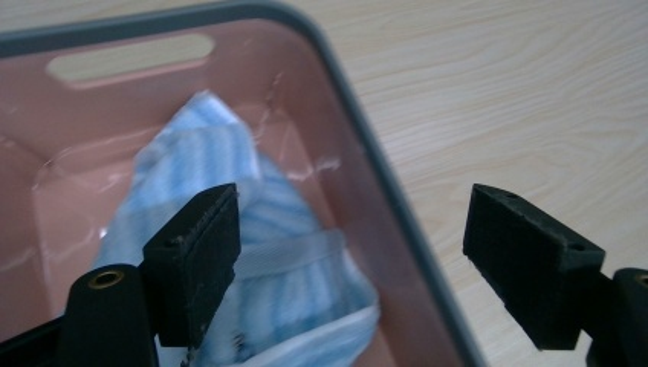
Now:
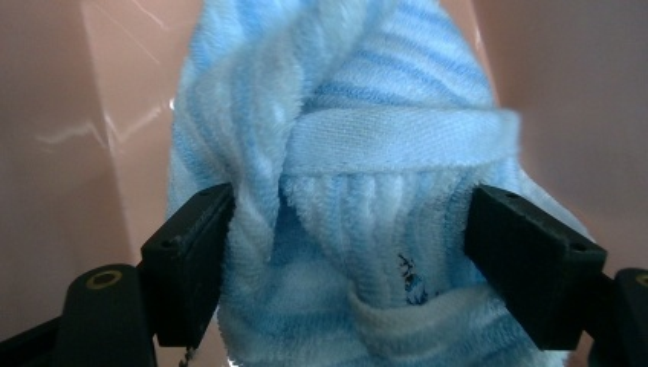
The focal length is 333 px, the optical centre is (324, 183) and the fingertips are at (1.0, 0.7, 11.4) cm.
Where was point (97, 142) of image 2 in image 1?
[34, 267]
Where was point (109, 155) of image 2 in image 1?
[42, 276]
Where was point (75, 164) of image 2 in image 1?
[15, 287]
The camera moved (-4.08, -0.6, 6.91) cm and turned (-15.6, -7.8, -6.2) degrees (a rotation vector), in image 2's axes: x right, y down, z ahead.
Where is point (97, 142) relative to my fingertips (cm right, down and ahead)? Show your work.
Same point in image 1: (34, 267)
Lens distortion: small, but there's too little parallax to triangulate reliably
Depth by eye ≈ 13.8 cm
Right of the camera = (x - centre x) * depth / focal length = (97 - 324) * 13.8 / 333 = -9.4 cm
Down from the camera = (y - centre y) * depth / focal length = (142 - 183) * 13.8 / 333 = -1.7 cm
From the fingertips = (right, down, depth) - fingertips = (-9.4, -1.7, 13.8) - (1.0, 0.7, 11.4) = (-10.4, -2.4, 2.4) cm
Between the fingers? no
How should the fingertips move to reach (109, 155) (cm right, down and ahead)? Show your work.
Same point in image 1: (42, 276)
Lens distortion: small
Corrected for the turn = (42, 276) rotated by (15.6, 7.8, 6.2) degrees = (115, 154)
Shift in x = 115 - 109 = 6 px, too small to triangulate
Depth by eye ≈ 14.3 cm
Right of the camera = (x - centre x) * depth / focal length = (109 - 324) * 14.3 / 333 = -9.2 cm
Down from the camera = (y - centre y) * depth / focal length = (155 - 183) * 14.3 / 333 = -1.2 cm
From the fingertips = (right, down, depth) - fingertips = (-9.2, -1.2, 14.3) - (1.0, 0.7, 11.4) = (-10.2, -1.9, 2.9) cm
Between the fingers? no
